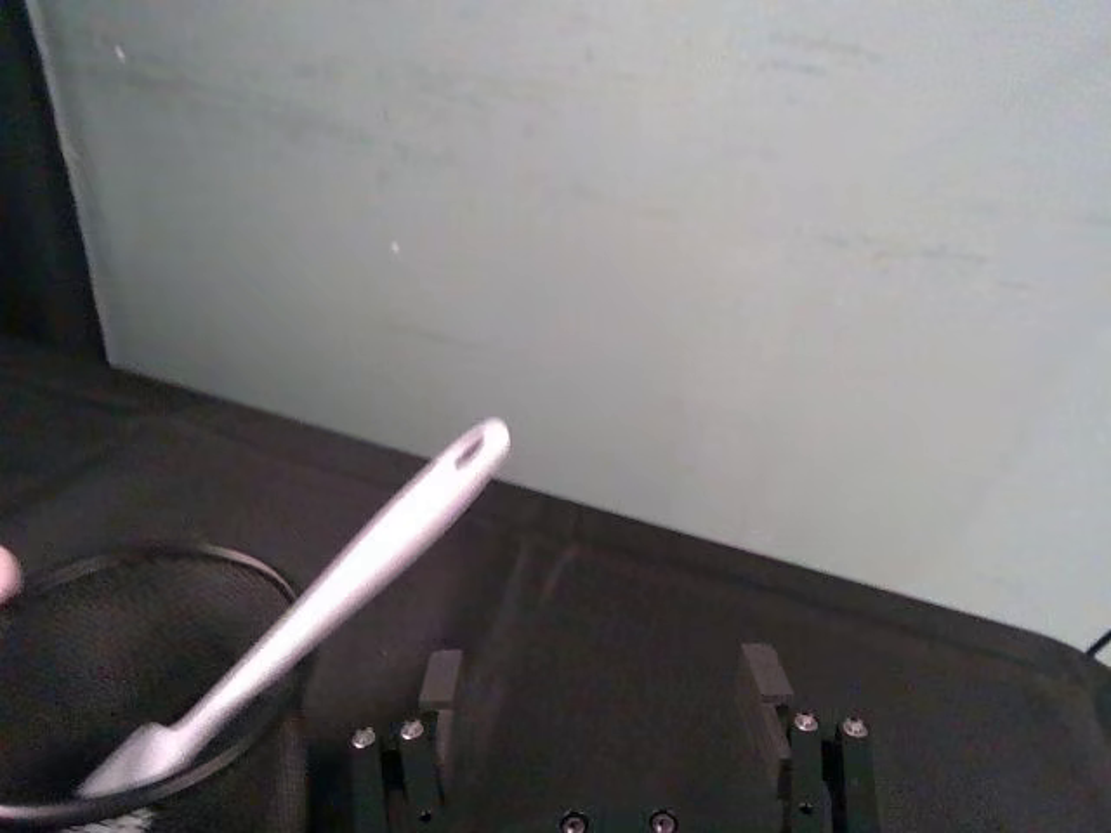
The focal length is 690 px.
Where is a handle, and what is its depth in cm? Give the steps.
Pixel: (434, 498)
Edge pixels: (324, 572), (359, 607)
Apparent span = √((359 − 324)² + (607 − 572)²) = 49 px
True span ≈ 1.3 cm
Distance from the camera = focal length × true span ÷ apparent span = 690 × 1.3 ÷ 49 = 18.3 cm
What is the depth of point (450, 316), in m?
0.744
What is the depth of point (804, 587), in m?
0.392
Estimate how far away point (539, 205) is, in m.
0.667
